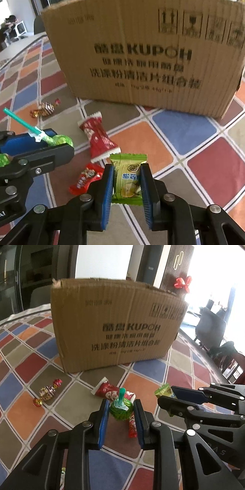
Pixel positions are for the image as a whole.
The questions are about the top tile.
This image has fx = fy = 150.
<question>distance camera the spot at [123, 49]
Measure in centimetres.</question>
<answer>I'd estimate 14.8 centimetres.</answer>
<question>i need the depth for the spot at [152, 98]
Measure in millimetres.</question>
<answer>It's roughly 193 millimetres from the lens.</answer>
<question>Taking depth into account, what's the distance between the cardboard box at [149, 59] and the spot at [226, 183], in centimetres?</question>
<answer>About 15.9 centimetres apart.</answer>
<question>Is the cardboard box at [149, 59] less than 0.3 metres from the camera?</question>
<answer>Yes</answer>
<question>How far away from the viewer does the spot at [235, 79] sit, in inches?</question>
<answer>About 4.9 inches.</answer>
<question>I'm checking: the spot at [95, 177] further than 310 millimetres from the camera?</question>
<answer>No</answer>
